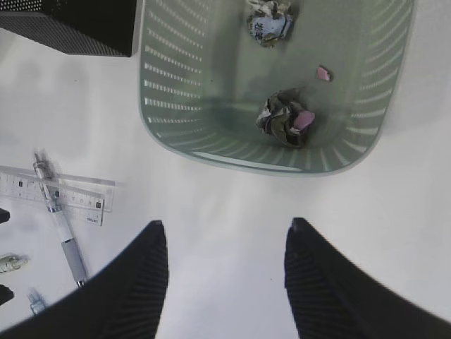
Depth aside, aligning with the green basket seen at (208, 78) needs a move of 1 cm left and 1 cm up.
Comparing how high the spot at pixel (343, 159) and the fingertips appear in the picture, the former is higher.
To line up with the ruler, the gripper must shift left.
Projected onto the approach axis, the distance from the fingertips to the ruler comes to 20 cm.
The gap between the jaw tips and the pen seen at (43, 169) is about 29 cm.
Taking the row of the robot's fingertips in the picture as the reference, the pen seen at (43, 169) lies above it.
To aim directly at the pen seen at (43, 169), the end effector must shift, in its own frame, down.
